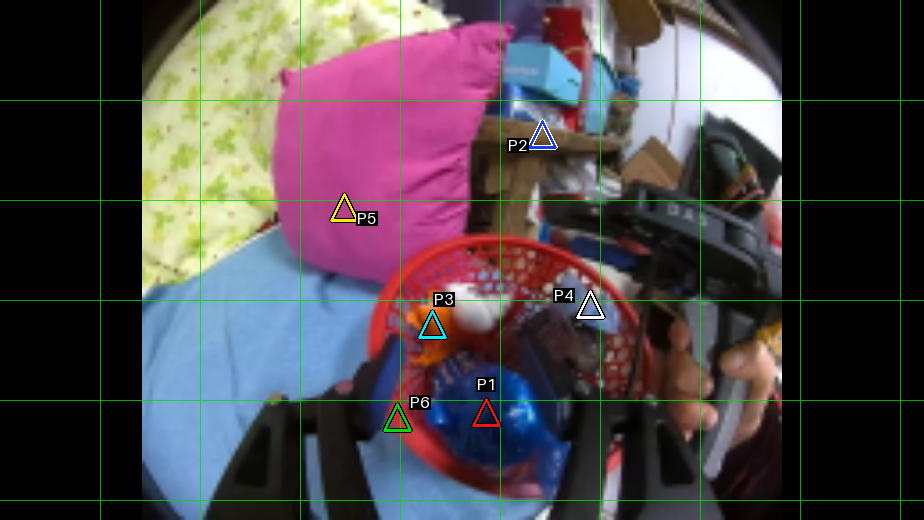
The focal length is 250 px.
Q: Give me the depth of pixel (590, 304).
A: 8.5 in
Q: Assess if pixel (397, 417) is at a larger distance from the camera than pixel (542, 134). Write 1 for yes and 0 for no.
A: 0
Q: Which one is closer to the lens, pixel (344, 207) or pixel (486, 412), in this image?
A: pixel (486, 412)
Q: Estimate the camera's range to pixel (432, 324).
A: 8.4 in
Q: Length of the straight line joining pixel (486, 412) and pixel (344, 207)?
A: 10.4 in
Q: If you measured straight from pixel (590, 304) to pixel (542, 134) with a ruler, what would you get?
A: 14.3 in
